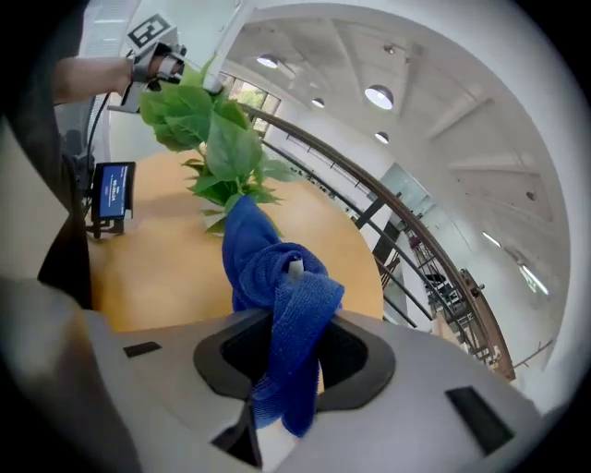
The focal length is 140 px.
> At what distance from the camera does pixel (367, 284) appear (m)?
0.444m
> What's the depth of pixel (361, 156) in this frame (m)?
5.213m
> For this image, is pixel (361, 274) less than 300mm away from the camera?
No
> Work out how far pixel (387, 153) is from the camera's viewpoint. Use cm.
466.3cm
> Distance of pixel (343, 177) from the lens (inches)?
240.9in
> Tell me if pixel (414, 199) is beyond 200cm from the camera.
Yes
